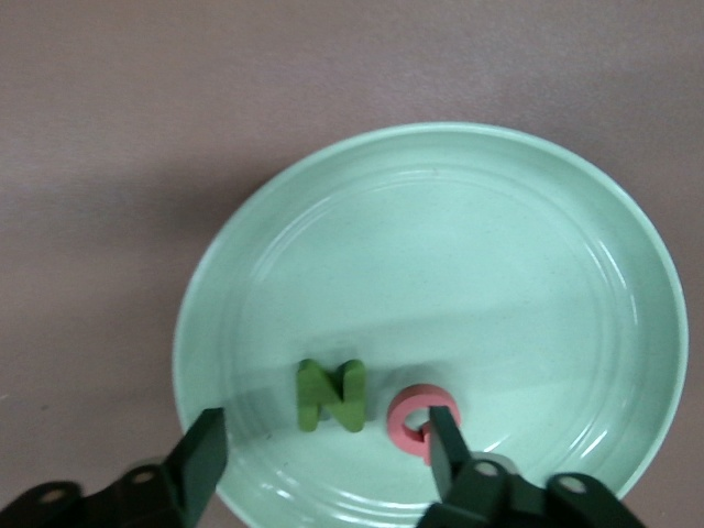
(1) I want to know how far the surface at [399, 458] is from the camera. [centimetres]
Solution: 19.7 cm
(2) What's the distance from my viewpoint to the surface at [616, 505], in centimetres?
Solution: 9.3 cm
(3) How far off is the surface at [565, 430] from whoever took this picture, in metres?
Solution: 0.191 m
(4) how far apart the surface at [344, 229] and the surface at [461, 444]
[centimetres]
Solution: 8.9 cm
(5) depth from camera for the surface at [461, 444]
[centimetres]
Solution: 12.3 cm
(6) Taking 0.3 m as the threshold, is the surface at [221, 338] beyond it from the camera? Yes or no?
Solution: no
